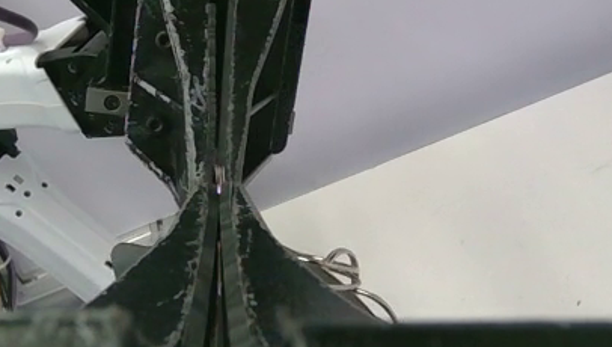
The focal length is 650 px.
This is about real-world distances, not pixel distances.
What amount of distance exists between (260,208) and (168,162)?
682 mm

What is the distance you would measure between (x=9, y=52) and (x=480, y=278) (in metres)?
0.506

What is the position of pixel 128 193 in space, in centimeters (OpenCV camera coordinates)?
(-24.2, 2.7, 86.9)

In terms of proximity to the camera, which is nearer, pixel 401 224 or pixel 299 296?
pixel 299 296

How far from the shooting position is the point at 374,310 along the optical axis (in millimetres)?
693

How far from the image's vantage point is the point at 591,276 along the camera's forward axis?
2.170 feet

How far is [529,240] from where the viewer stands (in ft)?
2.338

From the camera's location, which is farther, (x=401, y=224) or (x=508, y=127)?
(x=508, y=127)

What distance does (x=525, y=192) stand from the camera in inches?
30.11

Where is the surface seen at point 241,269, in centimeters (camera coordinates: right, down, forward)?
(-1.0, 1.4, 9.6)

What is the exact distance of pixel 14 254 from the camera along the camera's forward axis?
844mm

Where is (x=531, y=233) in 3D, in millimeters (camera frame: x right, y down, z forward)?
(232, 60, 721)

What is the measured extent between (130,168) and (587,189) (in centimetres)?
54.5

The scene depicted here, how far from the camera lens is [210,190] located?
0.464 feet

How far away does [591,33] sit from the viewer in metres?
0.911

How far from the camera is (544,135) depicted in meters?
0.828

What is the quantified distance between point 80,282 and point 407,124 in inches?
20.01

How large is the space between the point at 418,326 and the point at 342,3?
0.776 meters

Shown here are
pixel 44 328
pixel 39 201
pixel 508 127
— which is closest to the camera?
pixel 44 328

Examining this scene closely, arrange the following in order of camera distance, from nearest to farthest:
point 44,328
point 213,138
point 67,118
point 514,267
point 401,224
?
point 44,328 < point 213,138 < point 67,118 < point 514,267 < point 401,224

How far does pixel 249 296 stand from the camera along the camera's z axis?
0.280 feet

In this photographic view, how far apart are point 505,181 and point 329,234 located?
0.212 meters

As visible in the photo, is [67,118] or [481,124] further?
[481,124]
